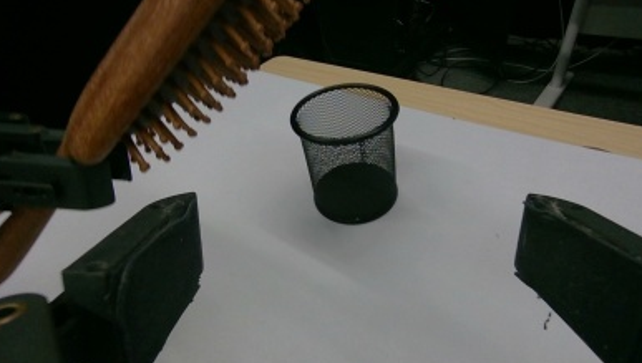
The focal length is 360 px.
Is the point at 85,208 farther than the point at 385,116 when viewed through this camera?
No

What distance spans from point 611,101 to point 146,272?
1834mm

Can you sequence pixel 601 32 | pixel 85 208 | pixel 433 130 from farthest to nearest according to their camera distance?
pixel 601 32 → pixel 433 130 → pixel 85 208

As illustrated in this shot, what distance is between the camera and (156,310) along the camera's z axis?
0.07 metres

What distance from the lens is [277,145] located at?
447 millimetres

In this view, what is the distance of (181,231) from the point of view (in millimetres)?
73

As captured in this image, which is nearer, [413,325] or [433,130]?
[413,325]

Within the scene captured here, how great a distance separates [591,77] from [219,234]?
184.0 centimetres

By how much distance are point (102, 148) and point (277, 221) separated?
0.23 meters

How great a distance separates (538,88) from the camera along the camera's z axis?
1.55m

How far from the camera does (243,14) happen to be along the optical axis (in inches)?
4.67

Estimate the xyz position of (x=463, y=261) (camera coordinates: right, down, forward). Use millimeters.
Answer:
(114, 64, 285)

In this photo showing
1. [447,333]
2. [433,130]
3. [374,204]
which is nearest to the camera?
[447,333]

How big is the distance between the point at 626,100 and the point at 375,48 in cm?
103.9

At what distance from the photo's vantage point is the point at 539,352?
22.7cm

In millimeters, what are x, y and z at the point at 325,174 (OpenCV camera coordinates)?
(4, -5, 303)

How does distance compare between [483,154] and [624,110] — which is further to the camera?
[624,110]

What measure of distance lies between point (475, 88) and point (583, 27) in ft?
1.44

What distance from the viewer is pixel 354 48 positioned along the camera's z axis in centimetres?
171.4

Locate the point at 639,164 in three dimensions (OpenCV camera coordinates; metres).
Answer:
(0.294, -0.015, 0.326)

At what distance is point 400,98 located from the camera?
0.52 metres

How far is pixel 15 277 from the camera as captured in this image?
0.35m

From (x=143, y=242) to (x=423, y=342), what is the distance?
0.23 meters
